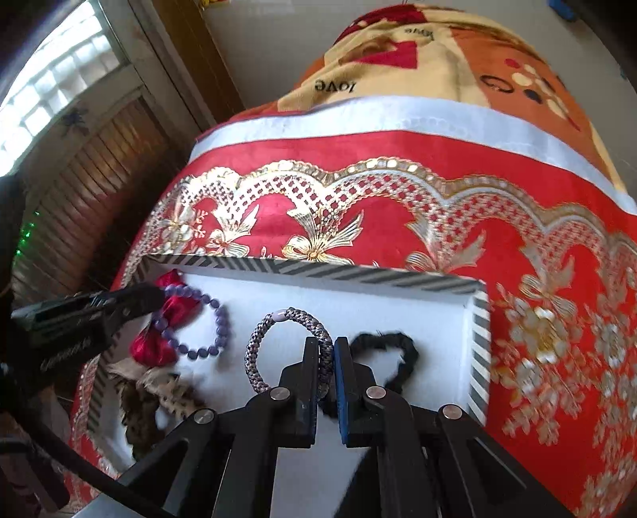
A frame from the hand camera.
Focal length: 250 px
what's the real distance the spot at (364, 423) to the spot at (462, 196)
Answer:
around 19.1 centimetres
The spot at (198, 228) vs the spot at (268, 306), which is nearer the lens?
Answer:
the spot at (268, 306)
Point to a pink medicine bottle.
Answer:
No pink medicine bottle in view, so I can't say.
